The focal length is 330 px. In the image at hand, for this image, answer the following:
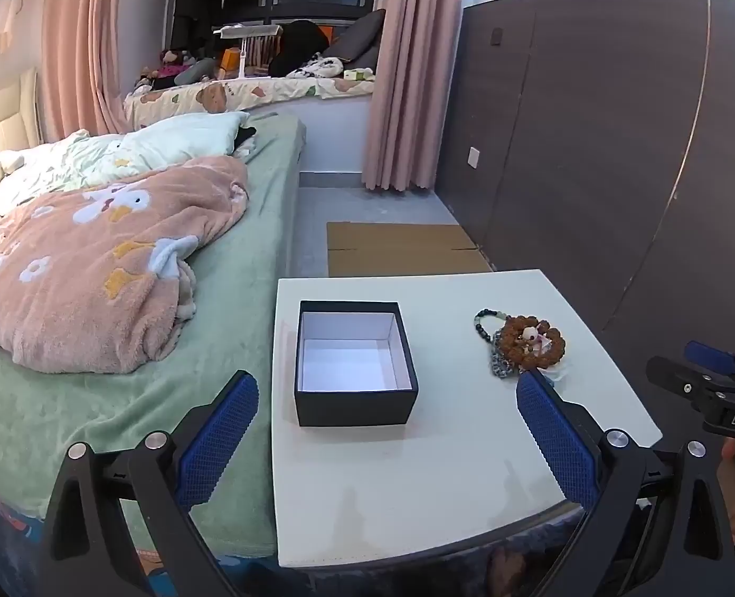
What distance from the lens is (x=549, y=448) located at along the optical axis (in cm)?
7.7

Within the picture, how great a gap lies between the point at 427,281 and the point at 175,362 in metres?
0.368

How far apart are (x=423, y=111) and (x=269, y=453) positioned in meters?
1.770

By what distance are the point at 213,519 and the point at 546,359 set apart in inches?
14.93

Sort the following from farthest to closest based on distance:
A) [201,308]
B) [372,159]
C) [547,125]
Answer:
[372,159]
[547,125]
[201,308]

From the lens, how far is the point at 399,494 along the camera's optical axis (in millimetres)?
243

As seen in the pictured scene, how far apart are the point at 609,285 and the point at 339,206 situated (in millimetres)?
1352

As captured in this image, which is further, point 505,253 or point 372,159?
point 372,159

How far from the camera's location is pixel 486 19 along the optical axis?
104.6 centimetres

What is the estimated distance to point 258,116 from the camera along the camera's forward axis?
142.7 centimetres

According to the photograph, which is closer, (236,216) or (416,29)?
(236,216)

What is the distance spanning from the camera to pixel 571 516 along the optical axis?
8.76 inches

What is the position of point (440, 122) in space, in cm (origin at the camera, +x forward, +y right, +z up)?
(158.4, 39.9, 98.0)

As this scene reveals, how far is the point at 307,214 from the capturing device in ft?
5.218

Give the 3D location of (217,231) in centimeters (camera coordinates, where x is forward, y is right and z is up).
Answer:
(53.1, -27.1, 11.7)

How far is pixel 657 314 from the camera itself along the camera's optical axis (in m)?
0.537

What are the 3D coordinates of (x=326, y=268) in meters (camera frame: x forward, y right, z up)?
(1.251, -0.159, 0.116)

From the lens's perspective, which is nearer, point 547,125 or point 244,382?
point 244,382

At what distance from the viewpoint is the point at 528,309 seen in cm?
44.8

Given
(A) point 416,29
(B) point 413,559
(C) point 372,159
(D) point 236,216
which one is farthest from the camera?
(C) point 372,159

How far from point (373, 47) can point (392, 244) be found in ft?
4.175

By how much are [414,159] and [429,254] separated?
27.98 inches

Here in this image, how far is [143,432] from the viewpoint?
25.0 cm
